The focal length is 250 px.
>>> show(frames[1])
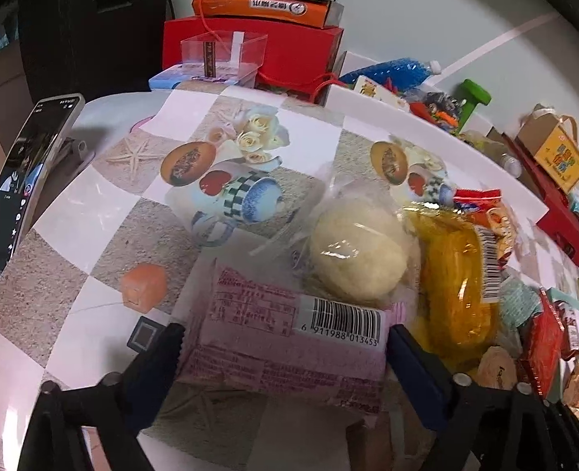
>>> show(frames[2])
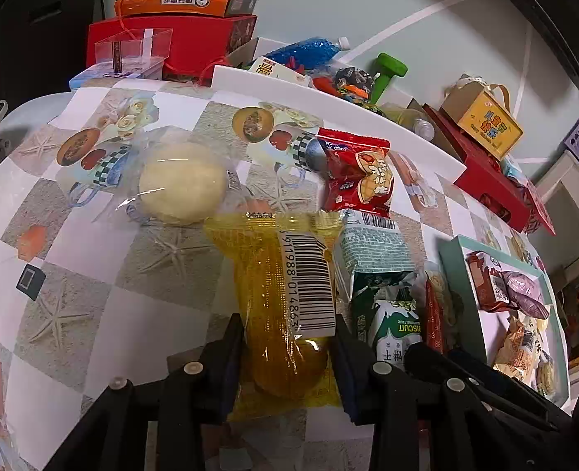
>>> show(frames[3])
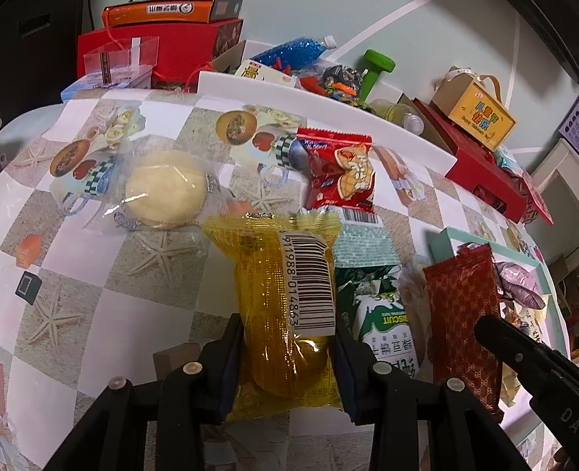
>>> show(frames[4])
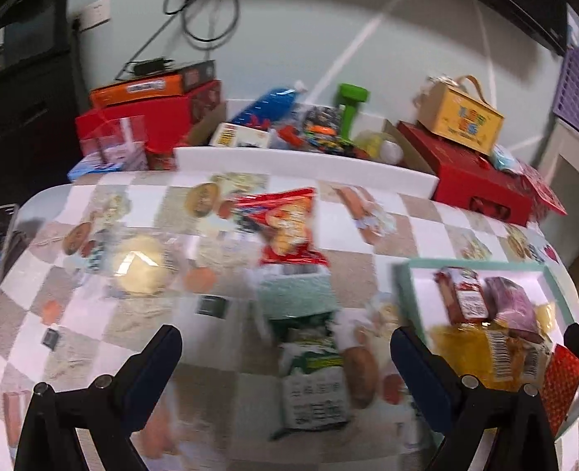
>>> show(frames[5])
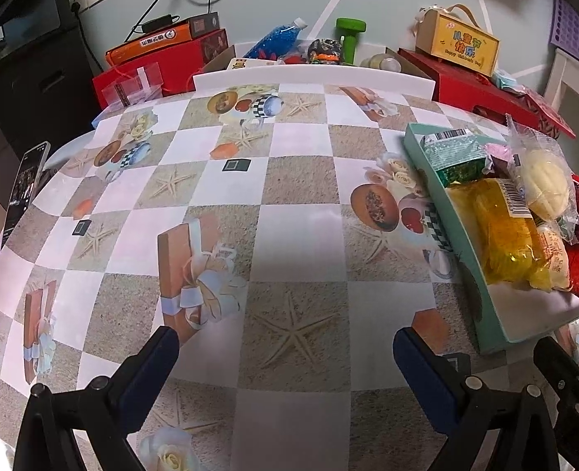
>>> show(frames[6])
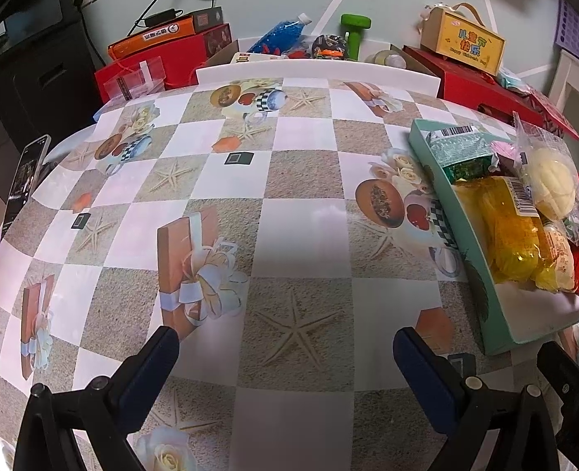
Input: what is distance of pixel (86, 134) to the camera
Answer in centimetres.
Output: Roughly 33.5 centimeters
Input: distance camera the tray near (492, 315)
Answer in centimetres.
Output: Roughly 11.1 centimeters
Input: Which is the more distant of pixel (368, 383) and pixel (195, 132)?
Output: Pixel (195, 132)
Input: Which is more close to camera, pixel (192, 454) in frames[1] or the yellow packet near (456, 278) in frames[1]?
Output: Pixel (192, 454) in frames[1]
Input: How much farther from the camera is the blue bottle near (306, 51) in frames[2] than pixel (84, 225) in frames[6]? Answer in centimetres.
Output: 23.0 centimeters
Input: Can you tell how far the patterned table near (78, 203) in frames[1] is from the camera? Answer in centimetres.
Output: Roughly 12.8 centimeters
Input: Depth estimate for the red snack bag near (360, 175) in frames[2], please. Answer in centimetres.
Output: Roughly 18.2 centimeters
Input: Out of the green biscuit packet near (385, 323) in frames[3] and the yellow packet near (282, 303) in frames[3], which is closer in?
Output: The yellow packet
